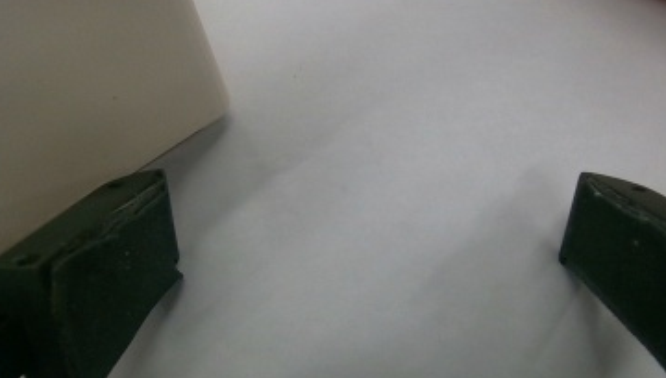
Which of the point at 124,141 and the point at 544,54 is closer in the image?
the point at 124,141

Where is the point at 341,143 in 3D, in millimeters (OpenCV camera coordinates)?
(2, -12, 109)

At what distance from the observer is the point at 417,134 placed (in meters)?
0.111

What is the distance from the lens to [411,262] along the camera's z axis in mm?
96

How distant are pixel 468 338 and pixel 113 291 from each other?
0.238ft

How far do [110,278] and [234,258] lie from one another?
0.033 m

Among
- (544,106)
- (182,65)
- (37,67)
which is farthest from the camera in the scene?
(544,106)

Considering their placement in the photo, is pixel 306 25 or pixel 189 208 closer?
pixel 189 208

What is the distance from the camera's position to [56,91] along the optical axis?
73 millimetres

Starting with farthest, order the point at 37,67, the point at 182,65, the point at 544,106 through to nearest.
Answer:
1. the point at 544,106
2. the point at 182,65
3. the point at 37,67

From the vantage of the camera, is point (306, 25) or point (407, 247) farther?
point (306, 25)

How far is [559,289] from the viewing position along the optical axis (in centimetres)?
9.3

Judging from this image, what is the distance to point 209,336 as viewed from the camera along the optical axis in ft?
0.292

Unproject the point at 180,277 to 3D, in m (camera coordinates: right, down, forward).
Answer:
(-0.036, 0.021, 0.094)

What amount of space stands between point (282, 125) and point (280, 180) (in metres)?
0.017

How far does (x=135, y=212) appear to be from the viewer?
73 mm

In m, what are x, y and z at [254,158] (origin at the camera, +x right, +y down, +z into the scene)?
(-0.021, -0.008, 0.107)

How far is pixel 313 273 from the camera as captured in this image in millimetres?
95

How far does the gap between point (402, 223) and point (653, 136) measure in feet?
0.257

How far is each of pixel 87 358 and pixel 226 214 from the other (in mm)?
45

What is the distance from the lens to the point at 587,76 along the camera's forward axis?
12.0 centimetres

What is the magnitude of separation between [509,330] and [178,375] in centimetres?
7.4

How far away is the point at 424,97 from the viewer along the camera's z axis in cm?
11.6
